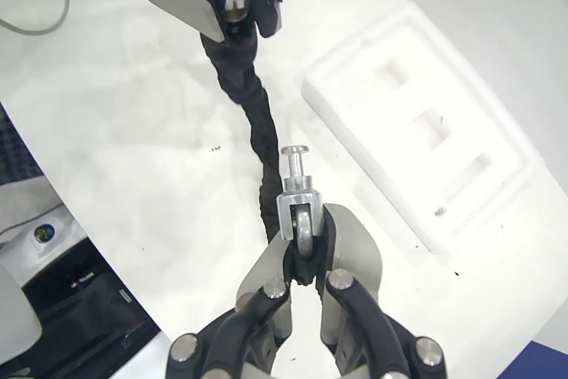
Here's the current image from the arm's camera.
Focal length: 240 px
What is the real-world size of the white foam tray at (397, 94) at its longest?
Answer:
My estimate is 308 mm.
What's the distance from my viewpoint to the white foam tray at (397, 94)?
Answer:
Depth: 322 mm.
